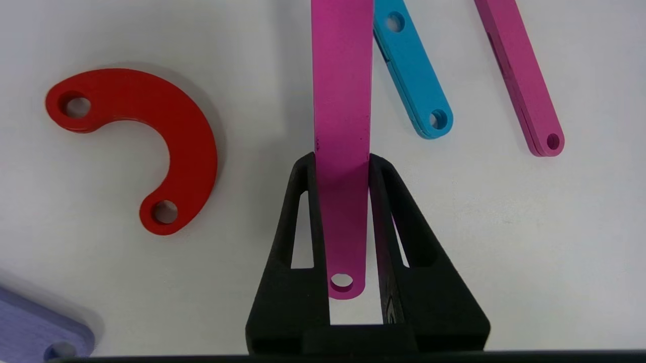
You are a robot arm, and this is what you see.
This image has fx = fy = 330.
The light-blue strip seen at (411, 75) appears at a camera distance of 152 millimeters.
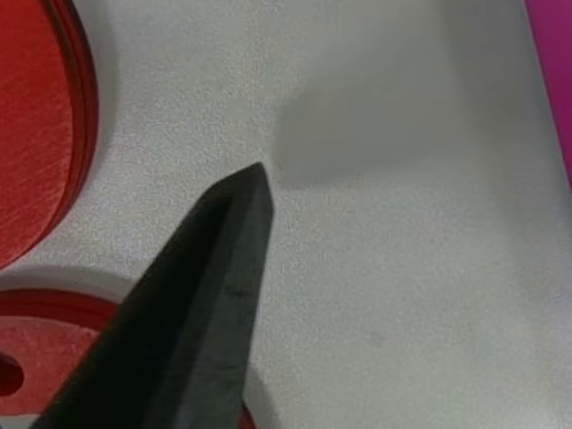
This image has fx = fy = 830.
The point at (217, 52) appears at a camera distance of 127 millimeters.
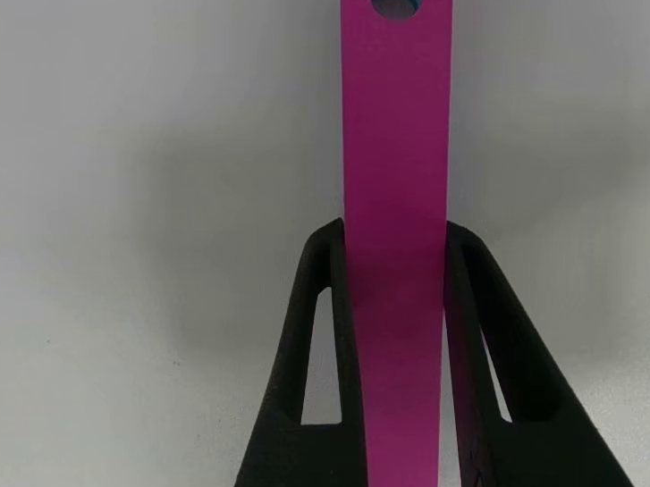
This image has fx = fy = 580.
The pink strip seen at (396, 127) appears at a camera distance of 101 millimeters.
